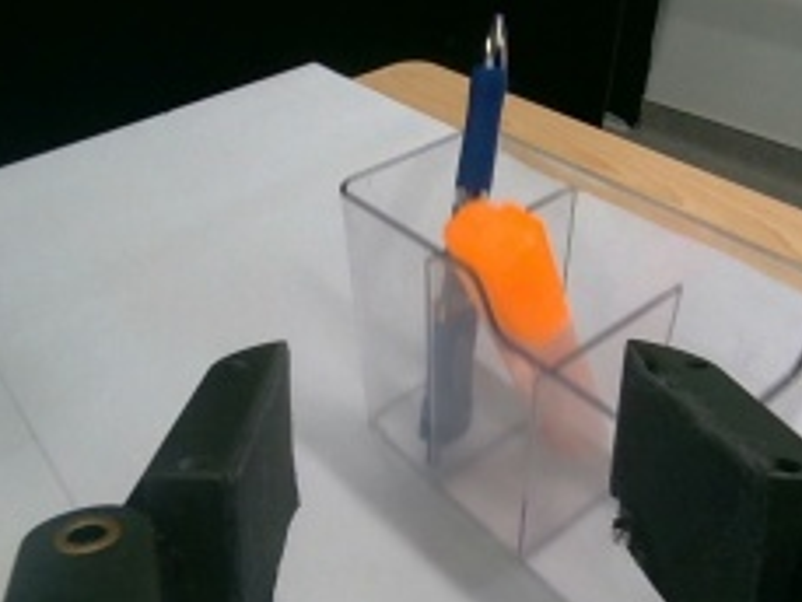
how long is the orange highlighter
Around 6.6 centimetres.

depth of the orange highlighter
Around 18.8 centimetres.

